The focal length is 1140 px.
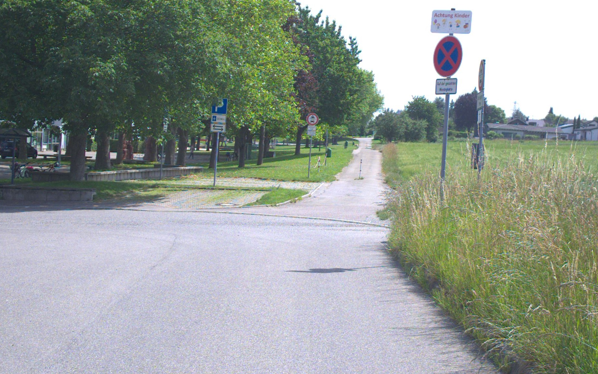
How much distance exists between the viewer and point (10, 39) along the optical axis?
119 feet

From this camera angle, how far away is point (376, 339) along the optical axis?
9.56 meters

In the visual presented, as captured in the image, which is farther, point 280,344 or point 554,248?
point 280,344

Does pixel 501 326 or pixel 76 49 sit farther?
pixel 76 49

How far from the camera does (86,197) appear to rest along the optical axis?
125 feet

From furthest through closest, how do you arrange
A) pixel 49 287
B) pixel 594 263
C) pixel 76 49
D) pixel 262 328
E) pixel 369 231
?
pixel 76 49 > pixel 369 231 > pixel 49 287 > pixel 262 328 > pixel 594 263

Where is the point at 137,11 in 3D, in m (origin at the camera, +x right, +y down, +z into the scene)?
(-5.07, -5.47, 35.61)

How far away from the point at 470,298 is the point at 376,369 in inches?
99.0

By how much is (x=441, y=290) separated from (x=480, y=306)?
10.3ft

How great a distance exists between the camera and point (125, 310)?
11.5 meters

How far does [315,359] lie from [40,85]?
29646 mm

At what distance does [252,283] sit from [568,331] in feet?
24.7

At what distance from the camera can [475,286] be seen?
406 inches

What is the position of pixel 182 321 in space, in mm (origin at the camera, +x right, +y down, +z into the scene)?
(-1096, 1261, 10737)

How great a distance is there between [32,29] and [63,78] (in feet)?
6.39

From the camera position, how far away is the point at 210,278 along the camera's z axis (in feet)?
47.3

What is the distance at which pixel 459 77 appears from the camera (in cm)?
1632

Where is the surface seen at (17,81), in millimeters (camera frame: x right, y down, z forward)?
(-9054, -3361, 36587)

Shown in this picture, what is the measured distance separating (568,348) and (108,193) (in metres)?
32.9

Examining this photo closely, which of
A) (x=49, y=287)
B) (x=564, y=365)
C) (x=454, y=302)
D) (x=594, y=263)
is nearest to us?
(x=564, y=365)

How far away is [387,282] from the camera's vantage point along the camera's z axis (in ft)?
45.8

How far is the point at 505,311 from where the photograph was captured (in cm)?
895

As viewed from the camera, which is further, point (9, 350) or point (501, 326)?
point (9, 350)
